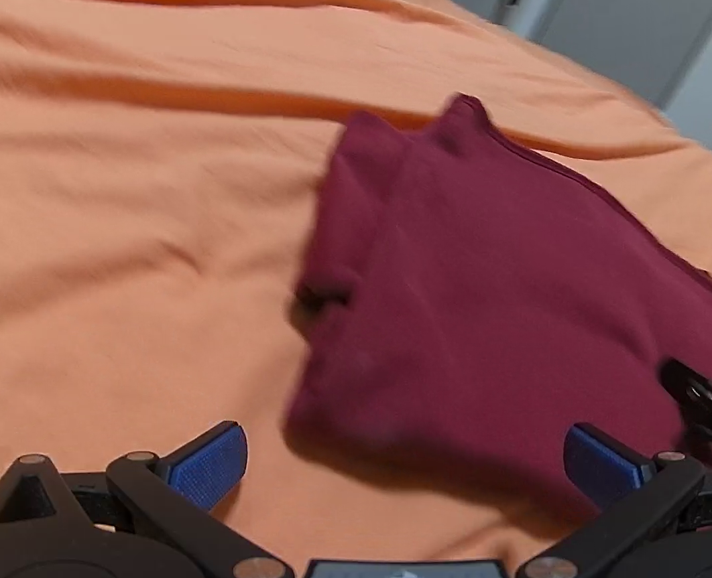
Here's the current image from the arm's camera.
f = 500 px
the surface at column 287, row 518 distance from viewpoint (cm):
14.8
range to the surface at column 189, row 479 (cm):
10.5
distance camera to the garment at pixel column 502, row 298 (cm):
24.1
